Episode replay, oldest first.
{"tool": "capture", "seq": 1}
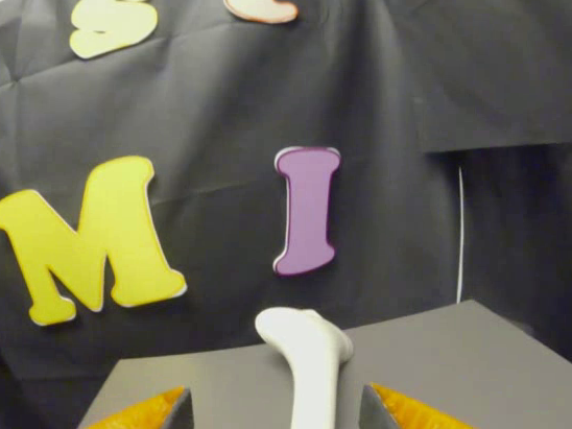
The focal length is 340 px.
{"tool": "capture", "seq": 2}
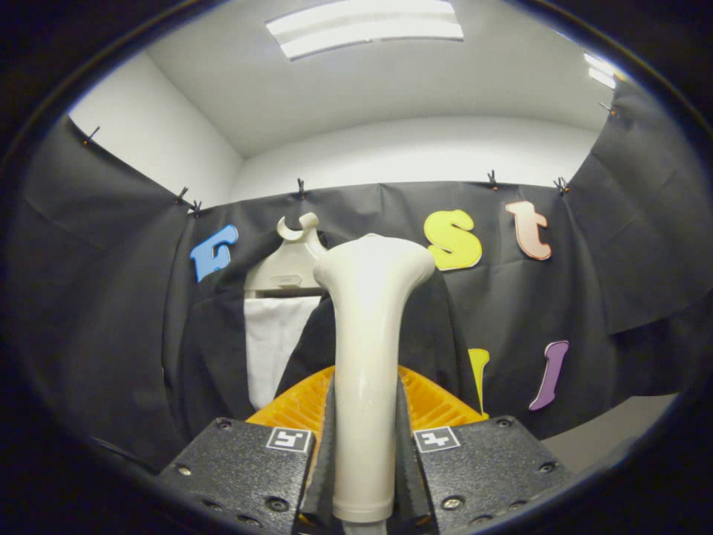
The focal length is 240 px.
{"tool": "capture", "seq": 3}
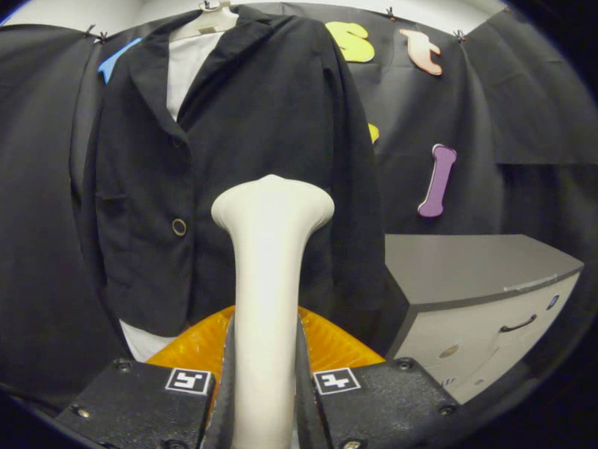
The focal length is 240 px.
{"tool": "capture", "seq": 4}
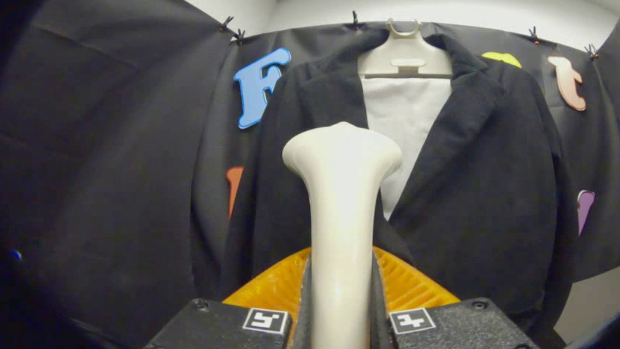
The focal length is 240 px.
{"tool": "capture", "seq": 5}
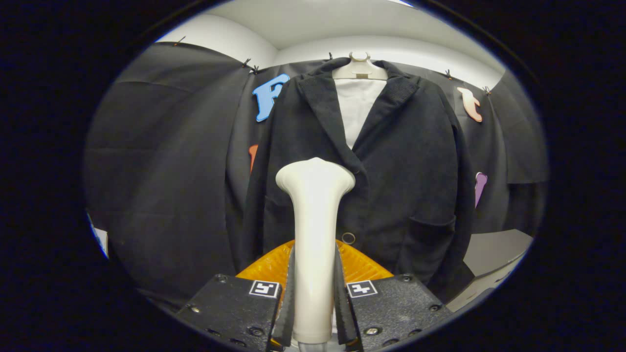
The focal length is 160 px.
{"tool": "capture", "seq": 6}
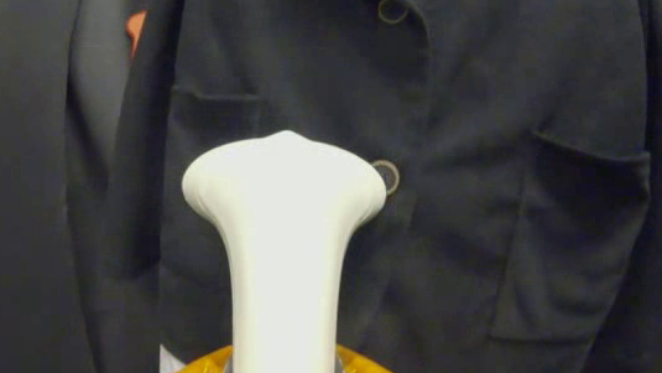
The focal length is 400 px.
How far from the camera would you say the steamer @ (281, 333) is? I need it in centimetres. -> 12 centimetres.
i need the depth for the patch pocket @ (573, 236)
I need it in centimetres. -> 21 centimetres.
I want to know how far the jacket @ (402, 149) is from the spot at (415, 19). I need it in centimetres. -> 10 centimetres.
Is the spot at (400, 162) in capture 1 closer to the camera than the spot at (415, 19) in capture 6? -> No.
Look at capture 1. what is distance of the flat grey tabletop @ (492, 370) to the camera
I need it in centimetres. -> 26 centimetres.
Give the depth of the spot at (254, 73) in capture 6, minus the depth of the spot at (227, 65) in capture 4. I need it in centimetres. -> -62 centimetres.
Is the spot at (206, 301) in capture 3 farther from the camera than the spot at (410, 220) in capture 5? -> Yes.
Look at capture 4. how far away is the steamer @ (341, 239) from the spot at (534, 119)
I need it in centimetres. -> 27 centimetres.
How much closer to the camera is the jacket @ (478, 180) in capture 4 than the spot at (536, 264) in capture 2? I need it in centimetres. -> 47 centimetres.
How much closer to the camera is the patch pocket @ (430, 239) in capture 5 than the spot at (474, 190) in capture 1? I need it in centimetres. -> 46 centimetres.
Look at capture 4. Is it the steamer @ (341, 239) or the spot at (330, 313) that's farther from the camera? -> The steamer @ (341, 239).
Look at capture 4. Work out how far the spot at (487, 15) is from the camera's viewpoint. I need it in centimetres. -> 60 centimetres.
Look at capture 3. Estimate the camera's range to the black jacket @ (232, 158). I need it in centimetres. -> 26 centimetres.
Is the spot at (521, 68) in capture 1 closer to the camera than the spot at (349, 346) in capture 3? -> No.
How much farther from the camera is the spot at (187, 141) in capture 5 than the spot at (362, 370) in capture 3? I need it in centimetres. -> 43 centimetres.
